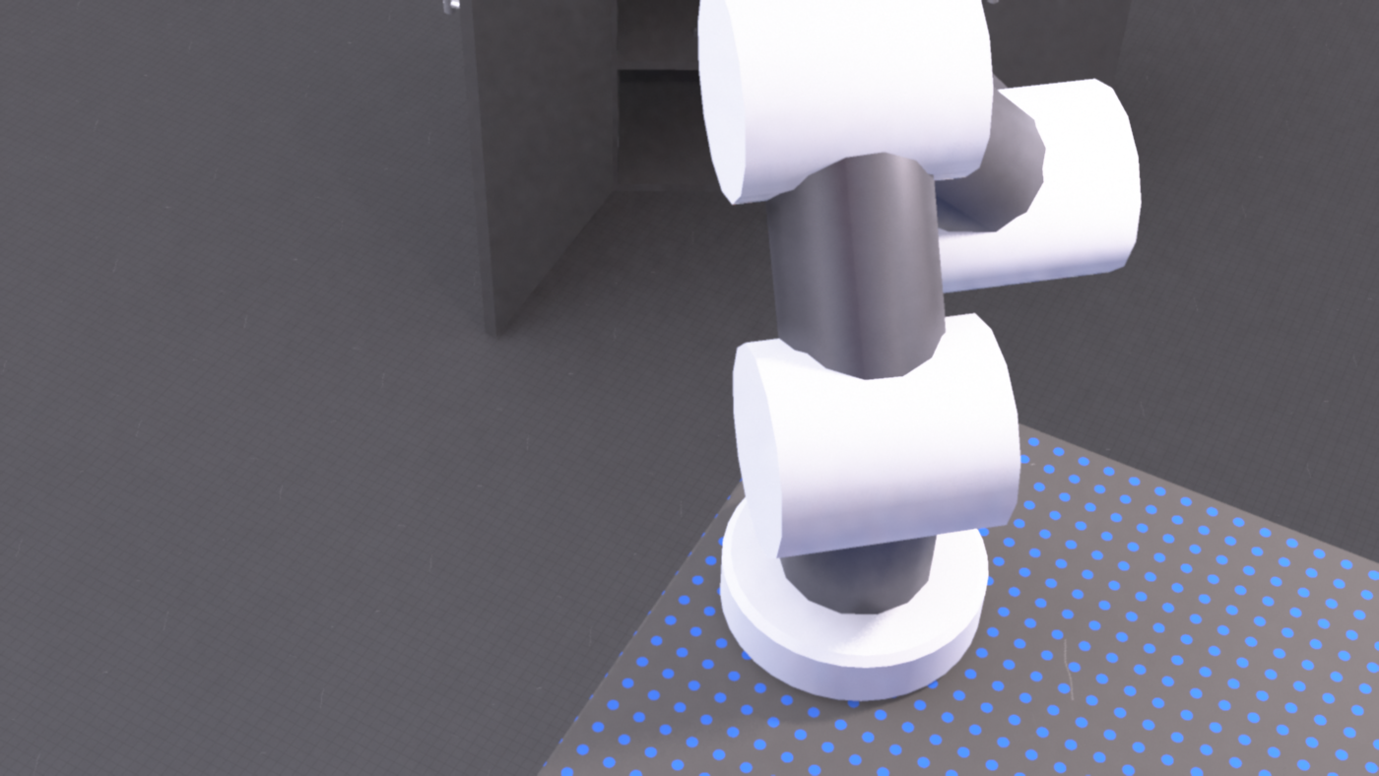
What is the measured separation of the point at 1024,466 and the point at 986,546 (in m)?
0.060

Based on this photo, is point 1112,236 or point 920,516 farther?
point 1112,236

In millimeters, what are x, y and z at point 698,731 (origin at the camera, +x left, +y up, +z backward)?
(-4, -160, -900)

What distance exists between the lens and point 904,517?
32.91 inches

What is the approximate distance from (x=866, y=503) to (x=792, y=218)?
0.126m

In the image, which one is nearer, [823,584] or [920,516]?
[920,516]

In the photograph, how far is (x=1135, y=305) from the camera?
7.059 ft

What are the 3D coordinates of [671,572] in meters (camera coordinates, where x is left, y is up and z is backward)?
(0.018, -0.180, -1.882)

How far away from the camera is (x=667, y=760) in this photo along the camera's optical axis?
2.916 ft

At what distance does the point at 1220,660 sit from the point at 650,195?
4.619 ft

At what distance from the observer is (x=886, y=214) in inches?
32.11

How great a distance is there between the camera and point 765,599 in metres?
0.910

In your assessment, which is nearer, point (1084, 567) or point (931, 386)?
point (931, 386)

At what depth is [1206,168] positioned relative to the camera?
2.316m

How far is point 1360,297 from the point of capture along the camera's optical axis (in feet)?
7.112

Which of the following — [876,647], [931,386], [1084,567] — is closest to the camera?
[931,386]

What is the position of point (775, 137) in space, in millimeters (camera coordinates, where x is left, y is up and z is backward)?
(-35, 103, -796)

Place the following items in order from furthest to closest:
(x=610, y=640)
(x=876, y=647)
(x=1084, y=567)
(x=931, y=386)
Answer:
(x=610, y=640) > (x=1084, y=567) > (x=876, y=647) > (x=931, y=386)

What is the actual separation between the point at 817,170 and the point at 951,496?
15.2 centimetres

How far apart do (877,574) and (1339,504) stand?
4.002ft

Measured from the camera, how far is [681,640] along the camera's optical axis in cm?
93.5

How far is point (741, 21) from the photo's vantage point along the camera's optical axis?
790 mm

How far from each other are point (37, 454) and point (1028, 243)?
1.329 meters
